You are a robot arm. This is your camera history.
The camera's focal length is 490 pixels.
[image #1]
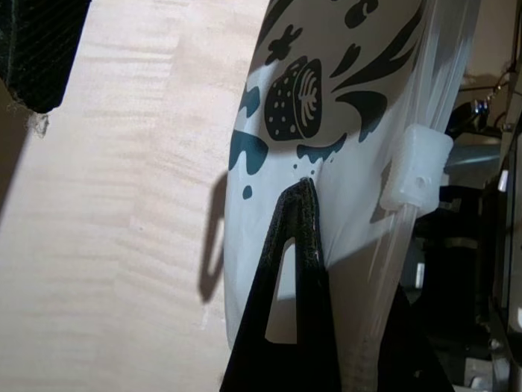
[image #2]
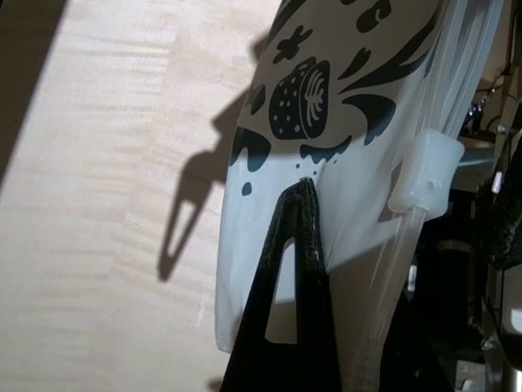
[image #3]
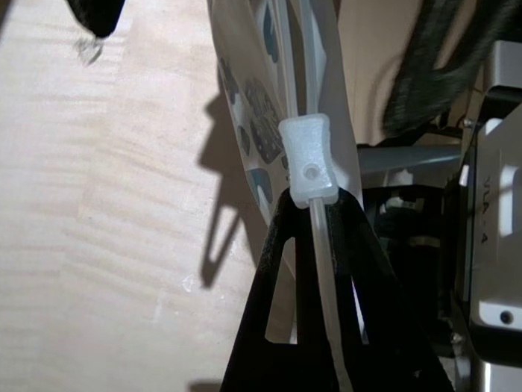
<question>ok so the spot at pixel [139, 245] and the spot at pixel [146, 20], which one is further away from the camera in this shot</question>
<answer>The spot at pixel [146, 20].</answer>
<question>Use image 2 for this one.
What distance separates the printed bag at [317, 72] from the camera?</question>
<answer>About 12.6 cm.</answer>
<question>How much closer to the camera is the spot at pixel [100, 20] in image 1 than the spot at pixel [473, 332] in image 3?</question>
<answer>8.0 cm.</answer>
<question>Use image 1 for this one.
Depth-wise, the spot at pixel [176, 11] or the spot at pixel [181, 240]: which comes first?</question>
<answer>The spot at pixel [181, 240].</answer>
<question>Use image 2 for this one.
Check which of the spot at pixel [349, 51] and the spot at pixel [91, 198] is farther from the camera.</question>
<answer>The spot at pixel [91, 198].</answer>
